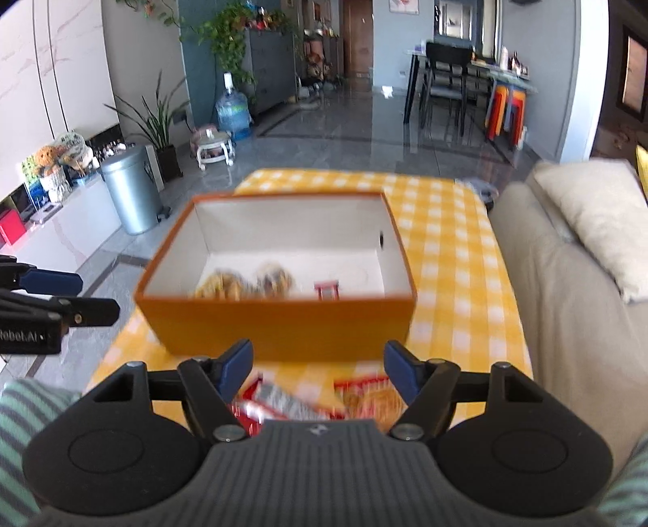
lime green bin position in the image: not in the image
range to pixel <301, 168>: 69.2 inches
the beige sofa depth (from camera): 17.0 inches
orange box in view: 1
the grey bin depth estimate: 46.3 inches
distance camera to pixel <82, 258>: 45.3 inches
